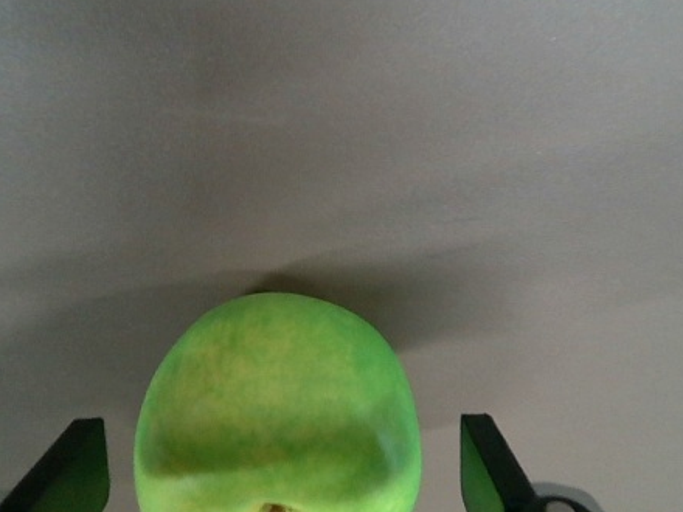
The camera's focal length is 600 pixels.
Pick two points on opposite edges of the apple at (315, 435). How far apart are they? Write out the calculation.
Physical span ≈ 7.7 cm
Edge pixels: (137, 435), (418, 435)
Span in the image = 418 - 137 = 281 px
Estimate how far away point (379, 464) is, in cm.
15.2
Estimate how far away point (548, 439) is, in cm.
23.3
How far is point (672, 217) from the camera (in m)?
0.193
